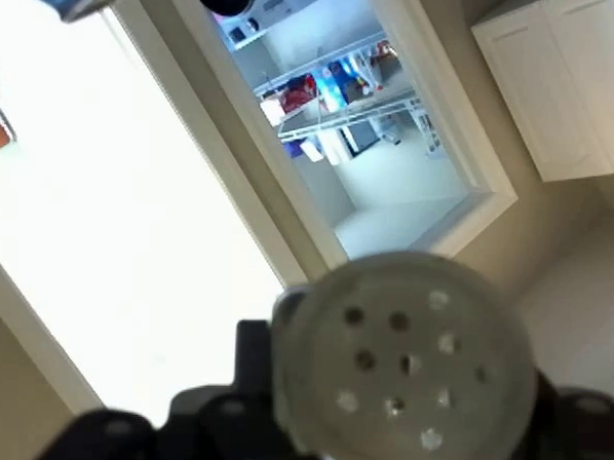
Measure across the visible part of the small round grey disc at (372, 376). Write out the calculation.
True size ~ 4.8 cm
Edges: (274, 379), (535, 372)
Size in pixels = sqrt((535 - 274)**2 + (379 - 372)**2) = 261 px
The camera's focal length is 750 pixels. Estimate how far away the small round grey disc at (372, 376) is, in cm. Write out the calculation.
Depth = focal length * true size / size in pixels = 750 * 4.8 / 261 = 13.8 cm
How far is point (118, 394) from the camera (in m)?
2.89
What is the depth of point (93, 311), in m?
2.98
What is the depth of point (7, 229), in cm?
307.0
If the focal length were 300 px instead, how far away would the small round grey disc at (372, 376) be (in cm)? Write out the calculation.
Depth = focal length * true size / size in pixels = 300 * 4.8 / 261 = 5.5 cm
